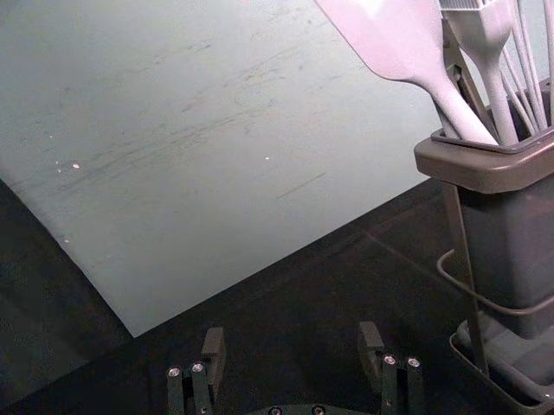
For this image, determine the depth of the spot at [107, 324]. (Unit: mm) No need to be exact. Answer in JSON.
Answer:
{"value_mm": 642}
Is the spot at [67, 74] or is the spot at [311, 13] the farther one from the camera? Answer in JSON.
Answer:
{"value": "spot at [311, 13]"}
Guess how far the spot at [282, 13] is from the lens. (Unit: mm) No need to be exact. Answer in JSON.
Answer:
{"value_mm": 615}
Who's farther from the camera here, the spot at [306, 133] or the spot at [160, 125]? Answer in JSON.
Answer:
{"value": "spot at [306, 133]"}
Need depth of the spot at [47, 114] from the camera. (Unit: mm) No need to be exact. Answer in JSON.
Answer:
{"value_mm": 546}
